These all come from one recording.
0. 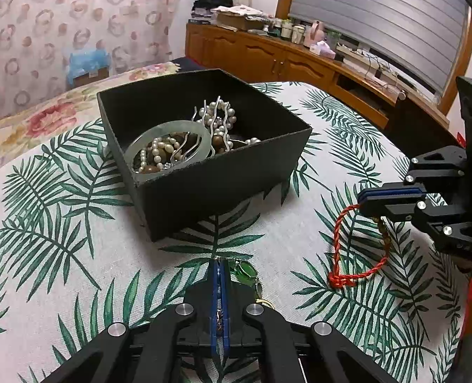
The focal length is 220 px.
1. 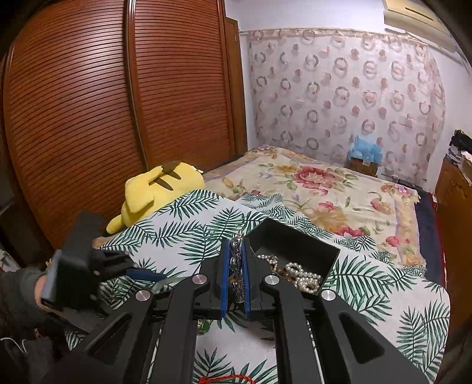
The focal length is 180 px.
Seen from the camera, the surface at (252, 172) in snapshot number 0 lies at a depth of 6 inches.
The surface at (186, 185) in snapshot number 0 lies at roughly 4 inches from the camera.
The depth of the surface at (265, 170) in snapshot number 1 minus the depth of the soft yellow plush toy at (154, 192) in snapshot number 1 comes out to 20 inches.
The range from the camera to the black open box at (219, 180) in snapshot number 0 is 5 inches.
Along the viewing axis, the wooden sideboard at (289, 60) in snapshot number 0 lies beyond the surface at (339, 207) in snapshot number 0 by 40 inches.
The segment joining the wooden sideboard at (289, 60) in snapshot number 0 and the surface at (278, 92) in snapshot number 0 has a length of 45 inches.
